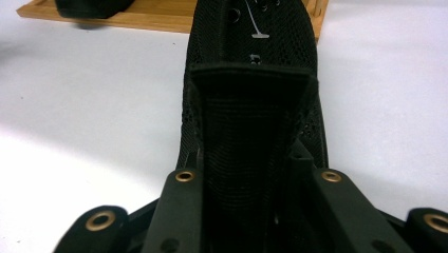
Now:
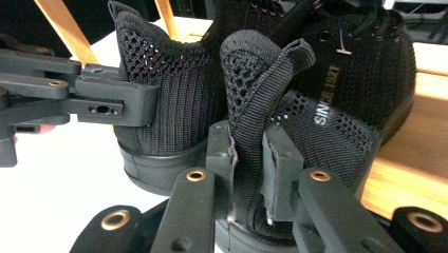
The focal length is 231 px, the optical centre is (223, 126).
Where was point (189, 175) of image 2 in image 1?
on the gripper
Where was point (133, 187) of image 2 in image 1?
[73, 37]
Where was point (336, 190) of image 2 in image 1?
on the gripper
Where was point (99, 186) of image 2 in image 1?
[50, 41]
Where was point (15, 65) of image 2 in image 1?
out of view
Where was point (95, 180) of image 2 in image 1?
[46, 40]
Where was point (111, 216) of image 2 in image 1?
on the gripper
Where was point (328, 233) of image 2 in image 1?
on the gripper
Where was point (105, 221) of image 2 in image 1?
on the gripper
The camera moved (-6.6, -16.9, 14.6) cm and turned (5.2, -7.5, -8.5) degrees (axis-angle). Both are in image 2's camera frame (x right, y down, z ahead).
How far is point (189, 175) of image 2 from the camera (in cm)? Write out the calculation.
In image 1: it moves with the camera, so can't triangulate
Depth ≈ 7.1 cm
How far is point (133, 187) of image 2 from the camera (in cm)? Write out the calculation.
In image 1: (73, 37)
Lens distortion: small
Corrected for the turn = (73, 37) rotated by (-5.2, 7.5, 8.5) degrees = (128, 48)
Disparity in y = 48 - 187 = -139 px
Pixels from centre = 48 - 126 = -78 px
Depth = (focal length × move down - pixels from centre × move ahead) / disparity = (231 × (-16.9) - (-78) × 14.6) / (-139) = (-3903.9 - (-1138.8)) / (-139) = -2765.1 / (-139) = 19.9 cm
